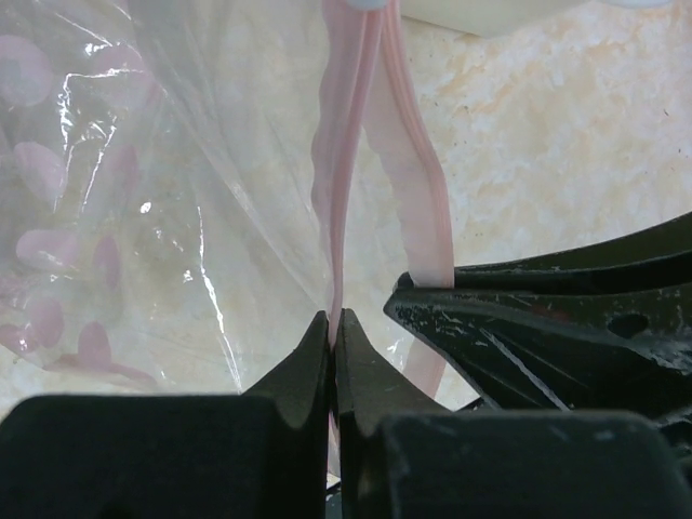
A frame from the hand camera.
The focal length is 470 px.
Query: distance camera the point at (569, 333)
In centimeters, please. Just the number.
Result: 13.3
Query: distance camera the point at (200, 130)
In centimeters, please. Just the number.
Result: 32.5
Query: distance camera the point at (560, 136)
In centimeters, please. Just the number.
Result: 43.8
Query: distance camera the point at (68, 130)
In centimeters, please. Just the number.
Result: 29.6
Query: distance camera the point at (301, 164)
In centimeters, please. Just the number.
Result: 35.1
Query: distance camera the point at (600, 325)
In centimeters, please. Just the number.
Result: 12.8
